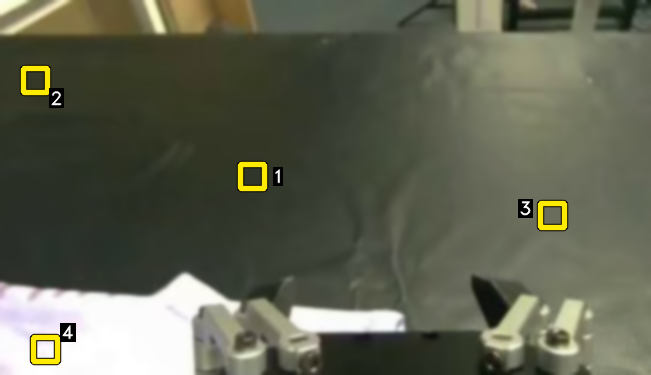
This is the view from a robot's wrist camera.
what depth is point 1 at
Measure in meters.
~0.39 metres
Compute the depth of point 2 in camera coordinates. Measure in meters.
~0.59 metres
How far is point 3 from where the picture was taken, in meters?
~0.31 metres
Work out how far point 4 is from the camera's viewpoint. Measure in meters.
~0.28 metres
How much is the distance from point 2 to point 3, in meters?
~0.59 metres
